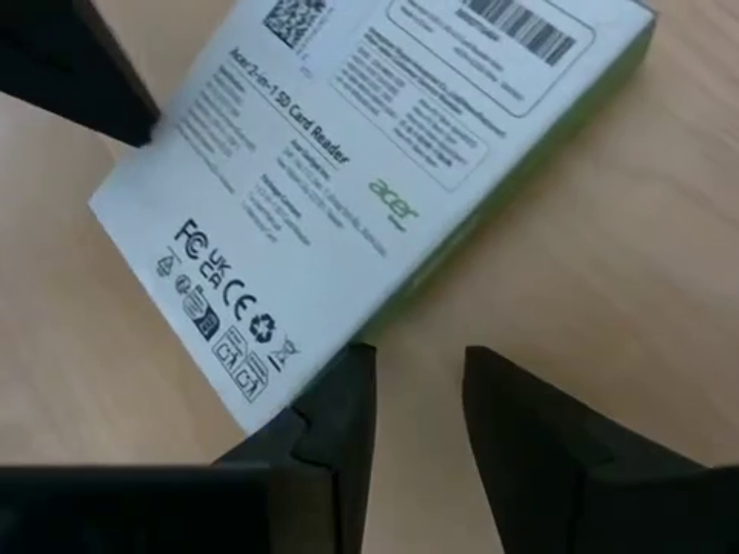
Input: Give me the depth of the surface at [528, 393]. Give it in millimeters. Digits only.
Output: 79
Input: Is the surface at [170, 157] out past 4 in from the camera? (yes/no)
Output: Yes.
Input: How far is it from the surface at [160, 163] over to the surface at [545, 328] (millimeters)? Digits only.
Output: 100
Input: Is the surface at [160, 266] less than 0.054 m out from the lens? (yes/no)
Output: No.
